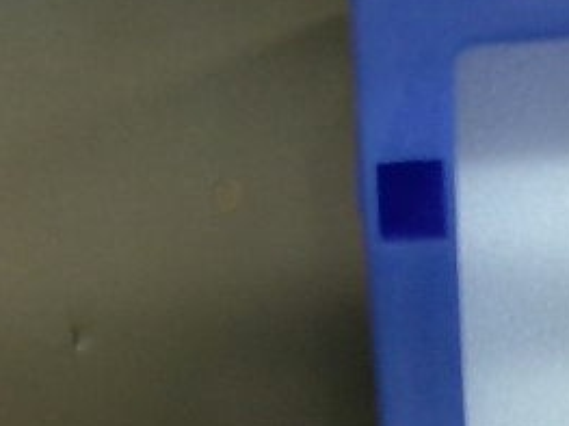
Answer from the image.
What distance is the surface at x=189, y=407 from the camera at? 25.5 centimeters
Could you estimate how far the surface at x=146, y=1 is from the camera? 23.0 centimeters
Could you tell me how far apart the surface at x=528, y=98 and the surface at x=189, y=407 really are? 11.4 centimeters
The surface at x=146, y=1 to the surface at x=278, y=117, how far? 4.0 centimeters
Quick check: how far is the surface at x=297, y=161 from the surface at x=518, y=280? 5.9 centimeters
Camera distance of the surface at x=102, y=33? 23.4 centimeters
